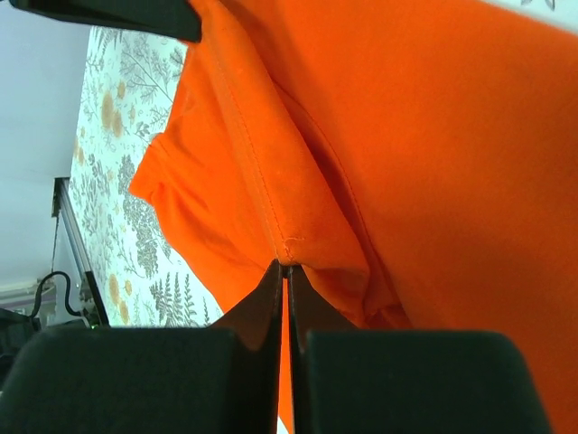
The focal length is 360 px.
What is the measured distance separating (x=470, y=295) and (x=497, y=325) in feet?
0.04

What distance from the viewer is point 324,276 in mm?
142

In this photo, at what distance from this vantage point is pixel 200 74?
0.24 meters

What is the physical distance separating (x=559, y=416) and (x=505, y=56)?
0.375 ft

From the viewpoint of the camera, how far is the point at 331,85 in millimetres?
167

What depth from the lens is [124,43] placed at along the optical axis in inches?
14.69

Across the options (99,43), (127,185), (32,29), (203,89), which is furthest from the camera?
(32,29)

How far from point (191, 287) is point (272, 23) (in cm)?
20.3

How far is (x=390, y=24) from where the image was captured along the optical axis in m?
0.14

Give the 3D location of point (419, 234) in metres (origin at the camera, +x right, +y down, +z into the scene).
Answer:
(0.051, 0.005, 0.138)

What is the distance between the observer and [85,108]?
50.0cm

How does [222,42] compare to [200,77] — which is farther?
[200,77]

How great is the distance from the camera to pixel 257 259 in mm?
200

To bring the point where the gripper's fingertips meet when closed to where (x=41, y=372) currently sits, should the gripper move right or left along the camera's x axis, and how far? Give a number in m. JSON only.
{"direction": "left", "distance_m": 0.021}

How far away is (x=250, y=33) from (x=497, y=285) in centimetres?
17.7

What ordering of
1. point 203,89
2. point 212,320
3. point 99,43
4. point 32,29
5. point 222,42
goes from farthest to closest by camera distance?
point 32,29 → point 99,43 → point 212,320 → point 203,89 → point 222,42

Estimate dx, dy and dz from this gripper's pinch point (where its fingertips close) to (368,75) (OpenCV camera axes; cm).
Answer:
(3.6, -8.2, 0.3)

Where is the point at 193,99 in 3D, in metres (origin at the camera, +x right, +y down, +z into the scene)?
(-0.067, -0.086, 0.249)

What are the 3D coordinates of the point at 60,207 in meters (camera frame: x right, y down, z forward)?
(-0.438, -0.026, 0.672)

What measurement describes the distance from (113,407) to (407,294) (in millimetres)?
128

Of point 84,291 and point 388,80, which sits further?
point 84,291

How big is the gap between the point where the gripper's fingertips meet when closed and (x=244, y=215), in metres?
0.07

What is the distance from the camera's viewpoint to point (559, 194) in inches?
4.17

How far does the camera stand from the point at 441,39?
0.13 metres

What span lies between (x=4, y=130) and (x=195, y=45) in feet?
1.67

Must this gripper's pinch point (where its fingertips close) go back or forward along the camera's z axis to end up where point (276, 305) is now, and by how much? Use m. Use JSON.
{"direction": "back", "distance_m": 0.053}

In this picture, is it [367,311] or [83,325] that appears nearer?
[367,311]
